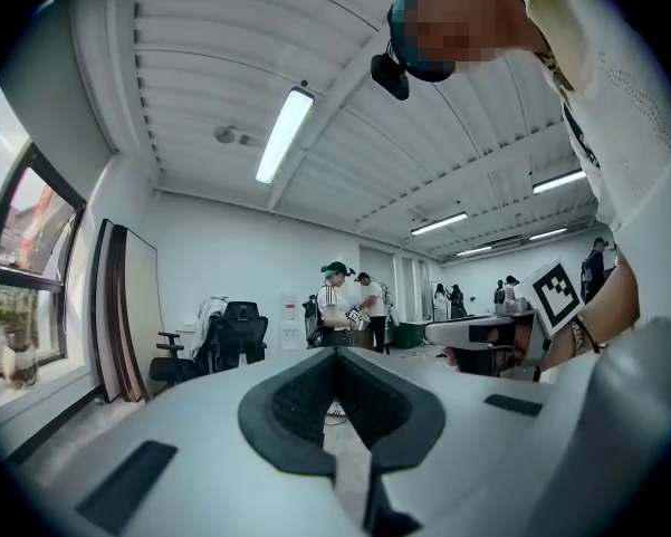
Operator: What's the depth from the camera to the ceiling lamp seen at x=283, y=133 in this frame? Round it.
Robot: around 122 centimetres
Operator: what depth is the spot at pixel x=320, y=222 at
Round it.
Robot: around 346 centimetres
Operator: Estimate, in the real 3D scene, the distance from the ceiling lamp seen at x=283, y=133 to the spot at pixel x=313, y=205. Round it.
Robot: around 198 centimetres
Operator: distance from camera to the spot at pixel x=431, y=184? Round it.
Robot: around 239 centimetres
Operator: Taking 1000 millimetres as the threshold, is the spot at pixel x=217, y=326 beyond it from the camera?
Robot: yep
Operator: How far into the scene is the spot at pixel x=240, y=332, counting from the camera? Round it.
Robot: around 156 centimetres
